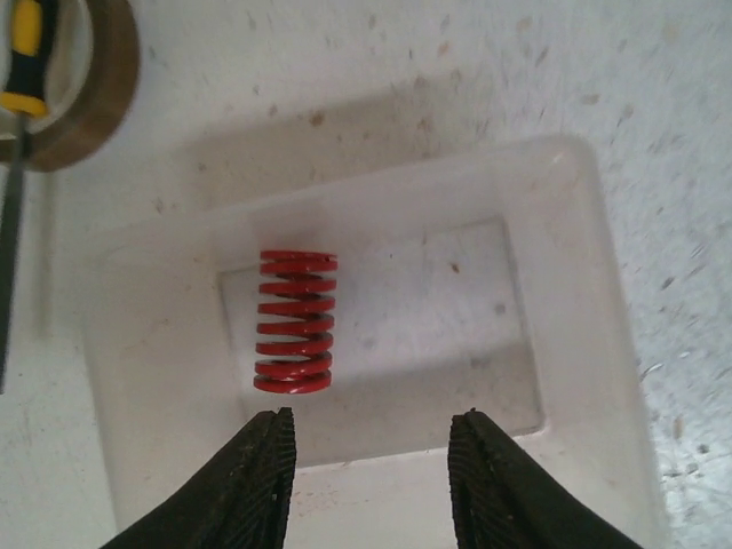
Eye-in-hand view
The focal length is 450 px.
Find the depth of pixel (709, 90). Answer: 170 mm
Range to pixel (535, 214)? Answer: 178 mm
Between pixel (321, 288) and pixel (146, 299), which is at greater depth? Answer: pixel (146, 299)
Depth to pixel (172, 352), please. Answer: 196 mm
At what distance from the camera does pixel (467, 233) appear? Answer: 181 mm
Where along the depth axis is pixel (477, 176), counting from the camera? Answer: 180 mm
how far is it pixel (467, 233) to pixel (146, 299) Answer: 142 mm
